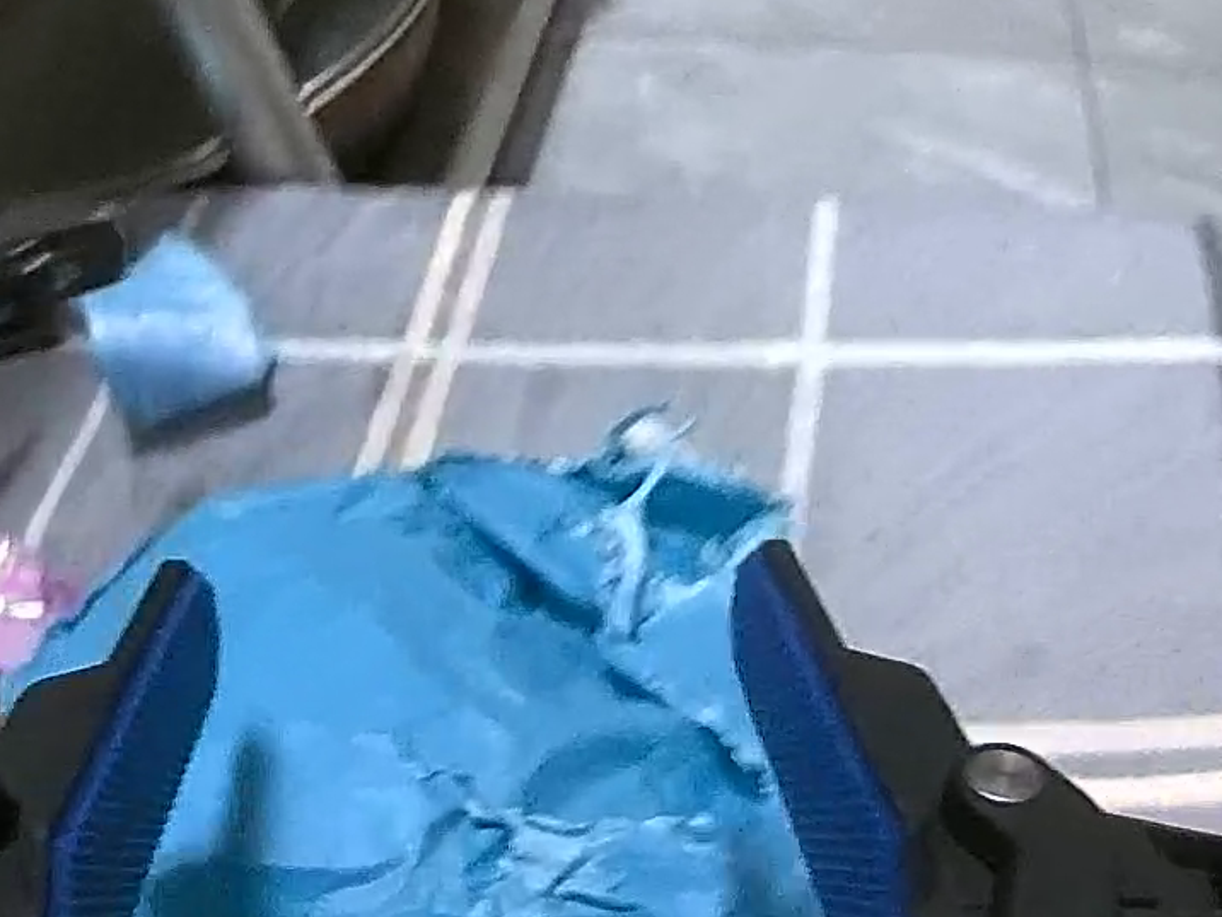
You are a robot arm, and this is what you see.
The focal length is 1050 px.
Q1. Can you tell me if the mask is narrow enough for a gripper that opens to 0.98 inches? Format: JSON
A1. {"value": false}

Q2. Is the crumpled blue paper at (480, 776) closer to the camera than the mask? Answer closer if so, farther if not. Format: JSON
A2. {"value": "closer"}

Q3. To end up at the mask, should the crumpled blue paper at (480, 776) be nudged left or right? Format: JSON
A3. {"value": "left"}

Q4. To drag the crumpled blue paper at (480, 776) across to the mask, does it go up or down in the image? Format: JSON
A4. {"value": "up"}

